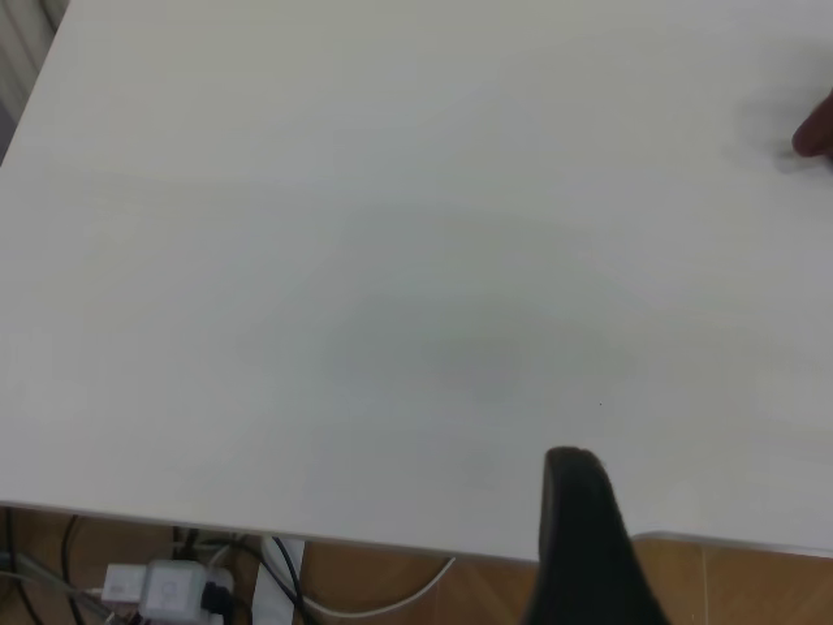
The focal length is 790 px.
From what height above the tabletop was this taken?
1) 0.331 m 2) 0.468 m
2
